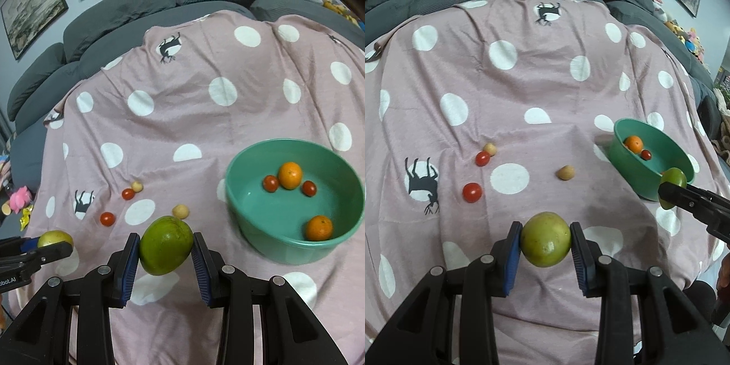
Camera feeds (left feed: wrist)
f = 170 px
need distance the grey sofa @ (54, 64) to the darker green fruit @ (166, 245)
A: 98.5 cm B: 56.8 cm
Answer:
A
Work out how much farther the grey sofa @ (54, 64) lies from the camera than the darker green fruit @ (166, 245) does.
A: 5.8 cm B: 11.3 cm C: 43.4 cm D: 22.1 cm
Answer:
C
Estimate how far the surface at (270, 239) lies from the surface at (103, 83) in the physical scene.
A: 109.3 cm B: 50.6 cm
Answer:
B
What's the depth to the surface at (283, 261)?
A: 16.1 cm B: 30.9 cm
Answer:
A
How much depth separates the surface at (270, 239) from the surface at (181, 111)?
A: 24.2 cm B: 12.6 cm C: 46.4 cm
Answer:
A
